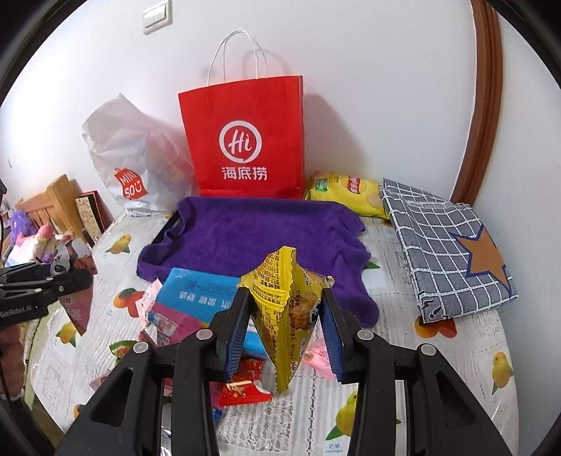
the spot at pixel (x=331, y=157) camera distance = 0.474m
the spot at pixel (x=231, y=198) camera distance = 0.437m
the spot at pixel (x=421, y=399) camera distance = 0.043m
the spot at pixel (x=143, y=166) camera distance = 0.361m
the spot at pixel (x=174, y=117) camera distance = 0.428m
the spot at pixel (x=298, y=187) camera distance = 0.406m
